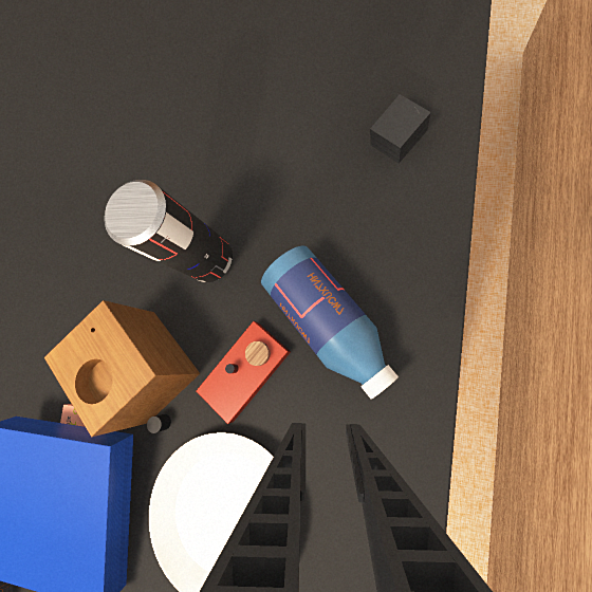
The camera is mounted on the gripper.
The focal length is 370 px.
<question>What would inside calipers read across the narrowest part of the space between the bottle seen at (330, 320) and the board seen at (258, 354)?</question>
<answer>roughly 0.024 meters</answer>
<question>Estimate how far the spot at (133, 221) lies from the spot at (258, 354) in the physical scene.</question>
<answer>roughly 0.159 meters</answer>
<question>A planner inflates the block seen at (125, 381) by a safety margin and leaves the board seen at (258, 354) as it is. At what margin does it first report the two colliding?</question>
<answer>roughly 0.013 meters</answer>
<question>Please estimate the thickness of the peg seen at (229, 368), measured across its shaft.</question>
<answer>roughly 0.009 meters</answer>
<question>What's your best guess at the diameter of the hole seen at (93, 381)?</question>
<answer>roughly 0.038 meters</answer>
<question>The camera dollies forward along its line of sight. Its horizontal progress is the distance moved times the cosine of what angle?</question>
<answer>roughly 73°</answer>
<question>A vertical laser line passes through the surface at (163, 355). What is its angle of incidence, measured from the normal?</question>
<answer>roughly 90°</answer>
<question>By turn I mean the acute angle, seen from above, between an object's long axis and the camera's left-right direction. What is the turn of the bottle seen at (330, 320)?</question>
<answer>roughly 52°</answer>
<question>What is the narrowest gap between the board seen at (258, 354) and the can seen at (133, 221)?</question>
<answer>roughly 0.063 meters</answer>
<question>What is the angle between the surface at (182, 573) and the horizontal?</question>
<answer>roughly 32°</answer>
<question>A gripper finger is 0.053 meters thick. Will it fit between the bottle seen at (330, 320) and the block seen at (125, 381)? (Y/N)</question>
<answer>Y</answer>
